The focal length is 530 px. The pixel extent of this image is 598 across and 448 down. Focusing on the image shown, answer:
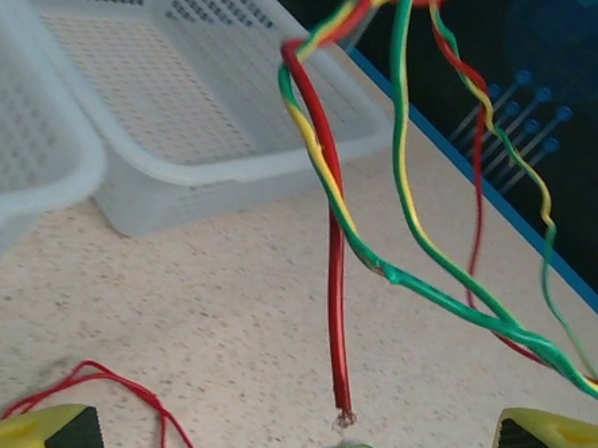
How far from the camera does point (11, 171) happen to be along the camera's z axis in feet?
0.96

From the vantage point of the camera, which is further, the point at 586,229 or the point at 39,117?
the point at 586,229

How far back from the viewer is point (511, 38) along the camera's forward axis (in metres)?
0.72

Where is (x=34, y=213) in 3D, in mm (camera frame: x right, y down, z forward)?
(-114, -5, 223)

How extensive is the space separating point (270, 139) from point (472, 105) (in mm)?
390

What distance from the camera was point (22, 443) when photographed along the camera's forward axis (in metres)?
0.07

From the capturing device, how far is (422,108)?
0.82 m

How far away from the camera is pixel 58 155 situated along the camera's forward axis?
0.27 meters

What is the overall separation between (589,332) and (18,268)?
0.59 m

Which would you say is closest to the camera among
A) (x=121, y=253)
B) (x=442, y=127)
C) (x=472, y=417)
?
(x=121, y=253)

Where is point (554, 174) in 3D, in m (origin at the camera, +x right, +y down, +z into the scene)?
(0.343, -0.067, 0.713)

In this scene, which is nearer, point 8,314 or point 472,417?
point 8,314

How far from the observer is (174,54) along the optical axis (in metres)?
0.55

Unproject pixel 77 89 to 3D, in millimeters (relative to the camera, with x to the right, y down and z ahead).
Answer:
(-120, -73, 283)

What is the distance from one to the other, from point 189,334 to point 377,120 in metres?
0.24

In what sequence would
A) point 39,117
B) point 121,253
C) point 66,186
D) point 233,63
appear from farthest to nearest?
point 233,63 > point 121,253 > point 39,117 > point 66,186

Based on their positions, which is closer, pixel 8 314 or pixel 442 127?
pixel 8 314

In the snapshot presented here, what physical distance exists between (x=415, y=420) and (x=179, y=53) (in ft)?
1.40

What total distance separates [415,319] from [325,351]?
113 mm

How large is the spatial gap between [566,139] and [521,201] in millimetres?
101

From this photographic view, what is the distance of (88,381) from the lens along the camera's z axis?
287 mm

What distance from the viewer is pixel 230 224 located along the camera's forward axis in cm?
43.2

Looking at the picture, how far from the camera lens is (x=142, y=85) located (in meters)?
0.49
